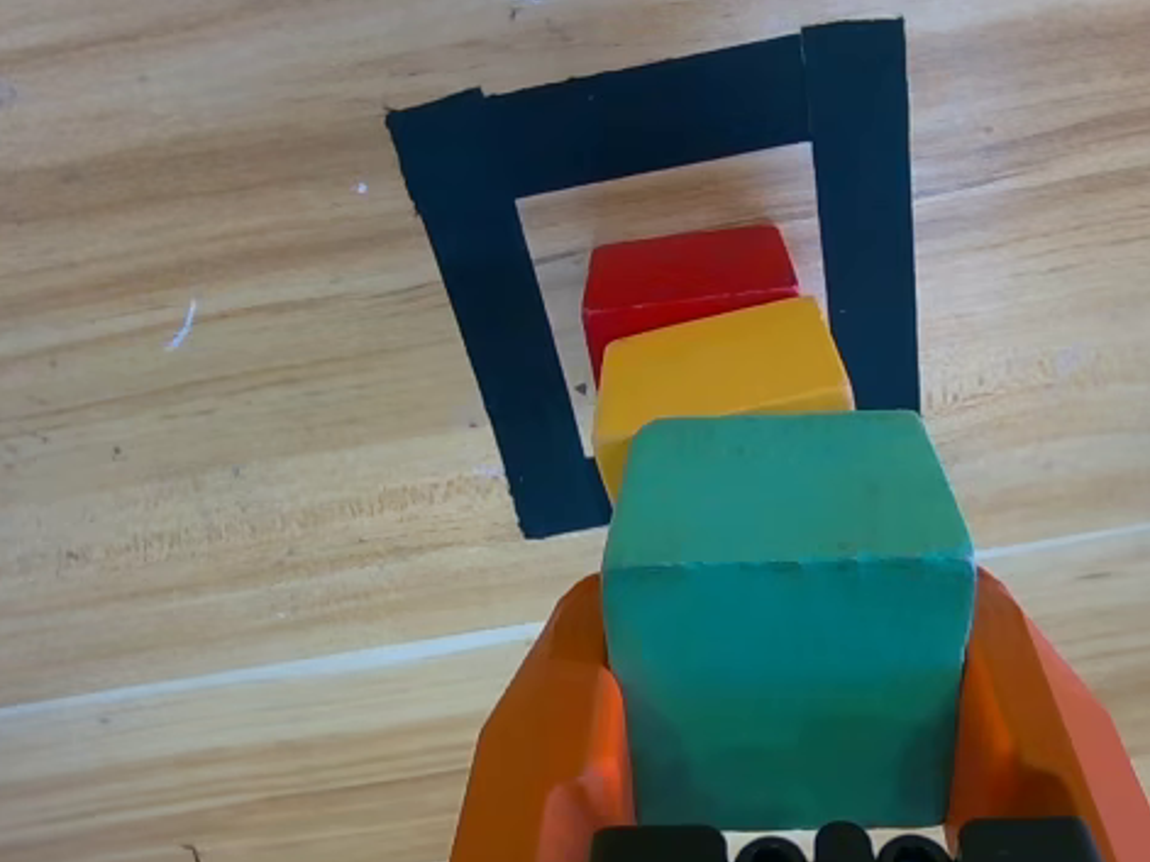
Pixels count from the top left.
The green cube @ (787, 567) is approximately 40 mm in width.
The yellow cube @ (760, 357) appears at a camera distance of 155 mm.
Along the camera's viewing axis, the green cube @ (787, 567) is 103 mm out.
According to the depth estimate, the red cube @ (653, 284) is 180 mm from the camera.
